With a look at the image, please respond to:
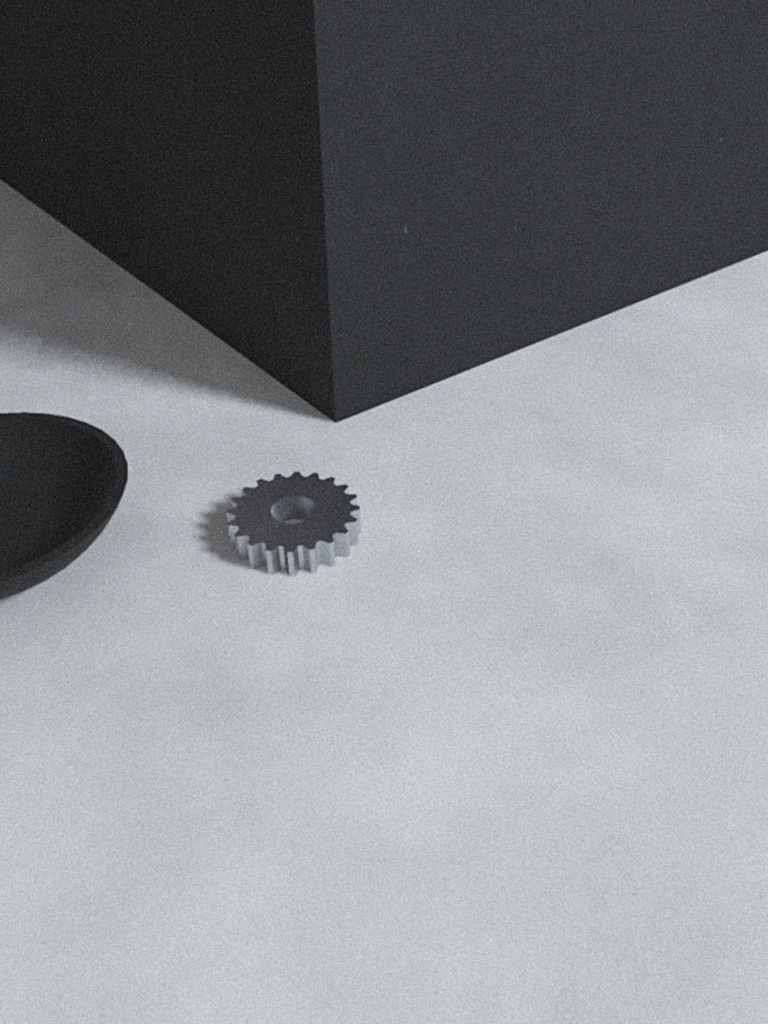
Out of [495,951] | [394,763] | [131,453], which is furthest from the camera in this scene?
[131,453]

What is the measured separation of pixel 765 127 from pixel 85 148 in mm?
277

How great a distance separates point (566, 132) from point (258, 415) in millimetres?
135

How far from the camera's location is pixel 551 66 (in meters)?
0.27

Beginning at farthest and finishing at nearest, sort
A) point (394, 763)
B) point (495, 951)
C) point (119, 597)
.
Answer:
point (119, 597)
point (394, 763)
point (495, 951)

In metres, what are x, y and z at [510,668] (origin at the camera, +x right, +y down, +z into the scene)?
(0.029, 0.035, 0.201)

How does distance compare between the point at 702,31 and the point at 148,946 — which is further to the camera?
the point at 702,31

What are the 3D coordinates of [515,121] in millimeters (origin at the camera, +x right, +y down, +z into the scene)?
(40, -119, 270)

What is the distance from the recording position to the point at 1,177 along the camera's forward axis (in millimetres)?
490

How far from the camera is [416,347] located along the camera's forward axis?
0.954 feet

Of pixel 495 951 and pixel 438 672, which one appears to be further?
pixel 438 672

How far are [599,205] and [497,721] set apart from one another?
203mm

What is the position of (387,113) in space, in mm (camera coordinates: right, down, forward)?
(1, -108, 241)

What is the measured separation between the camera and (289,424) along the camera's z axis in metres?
0.28

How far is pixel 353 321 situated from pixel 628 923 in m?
0.18

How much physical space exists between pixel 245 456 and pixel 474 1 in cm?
14.2

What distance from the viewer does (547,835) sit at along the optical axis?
167 millimetres

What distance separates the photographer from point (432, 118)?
25.1cm

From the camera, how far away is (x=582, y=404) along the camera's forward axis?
11.52 inches

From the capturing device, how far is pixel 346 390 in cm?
28.1

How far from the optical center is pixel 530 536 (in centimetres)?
23.8

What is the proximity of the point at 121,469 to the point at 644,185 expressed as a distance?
0.707 feet

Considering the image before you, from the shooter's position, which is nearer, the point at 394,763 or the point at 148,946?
the point at 148,946
